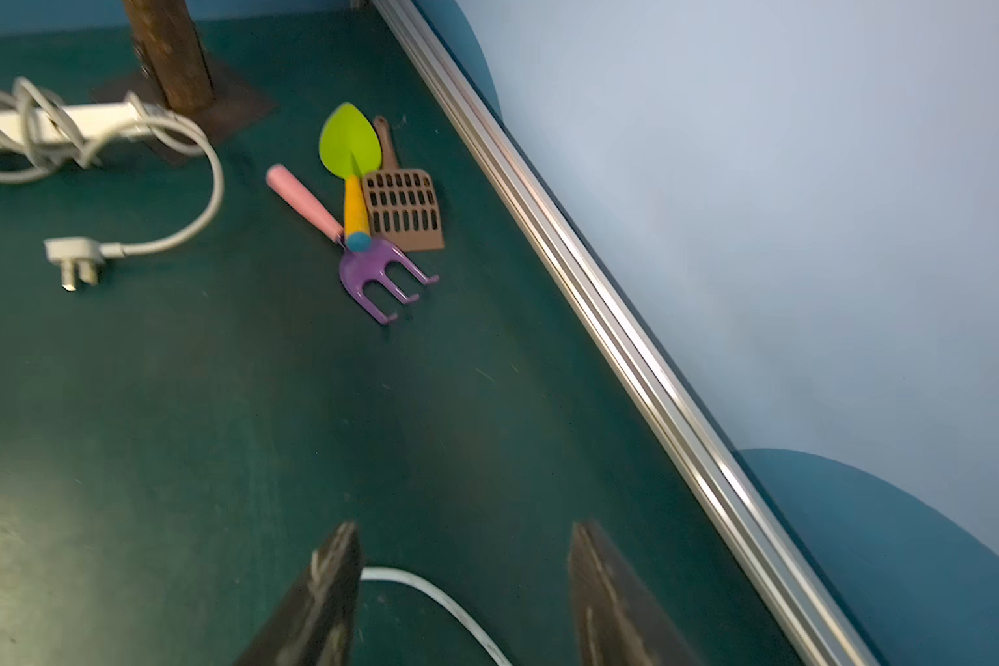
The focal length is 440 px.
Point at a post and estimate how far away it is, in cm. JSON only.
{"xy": [182, 97], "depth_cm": 48.9}
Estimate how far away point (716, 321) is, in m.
0.374
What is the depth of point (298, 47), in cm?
61.4
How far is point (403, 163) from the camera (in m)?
0.551
